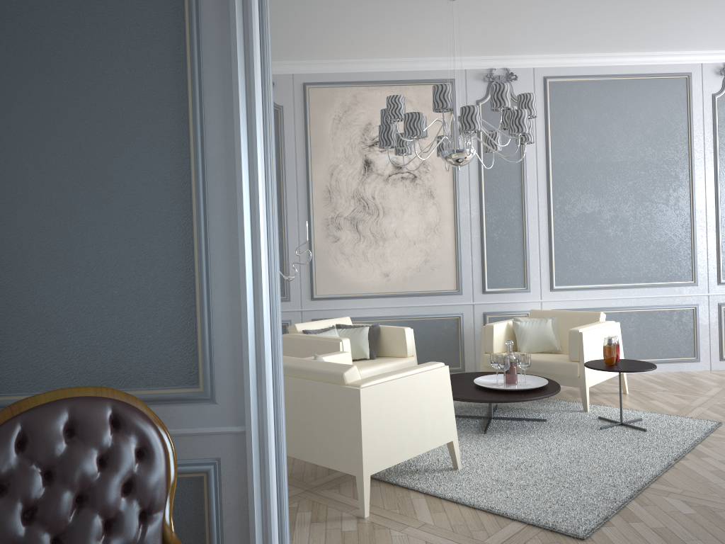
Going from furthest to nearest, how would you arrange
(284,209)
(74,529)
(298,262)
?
1. (284,209)
2. (298,262)
3. (74,529)

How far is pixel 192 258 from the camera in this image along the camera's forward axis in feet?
5.52

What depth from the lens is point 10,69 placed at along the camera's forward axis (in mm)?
1661

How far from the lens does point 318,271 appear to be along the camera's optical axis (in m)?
5.33

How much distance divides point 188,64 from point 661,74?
4.94 metres

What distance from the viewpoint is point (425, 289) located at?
17.6ft

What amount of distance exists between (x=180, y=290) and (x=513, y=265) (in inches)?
162

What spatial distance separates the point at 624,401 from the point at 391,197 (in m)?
2.40

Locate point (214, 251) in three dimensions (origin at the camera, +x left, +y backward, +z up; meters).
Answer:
(0.40, -1.68, 0.03)

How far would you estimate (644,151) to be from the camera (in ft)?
17.8

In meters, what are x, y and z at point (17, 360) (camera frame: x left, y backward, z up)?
(0.92, -1.67, -0.27)

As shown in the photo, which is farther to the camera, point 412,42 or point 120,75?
point 412,42

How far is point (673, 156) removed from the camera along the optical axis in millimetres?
5427

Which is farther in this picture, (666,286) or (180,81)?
(666,286)

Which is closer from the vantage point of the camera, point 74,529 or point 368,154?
point 74,529

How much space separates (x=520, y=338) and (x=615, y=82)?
2421mm

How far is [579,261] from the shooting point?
5.41 meters

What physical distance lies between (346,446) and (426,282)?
2759mm

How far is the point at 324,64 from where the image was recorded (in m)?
5.28

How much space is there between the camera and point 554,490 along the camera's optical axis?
2871 mm

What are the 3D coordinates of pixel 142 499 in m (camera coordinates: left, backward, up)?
(0.52, -1.49, -0.57)

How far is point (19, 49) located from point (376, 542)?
81.3 inches

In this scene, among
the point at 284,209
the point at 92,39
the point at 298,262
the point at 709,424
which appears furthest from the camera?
the point at 284,209
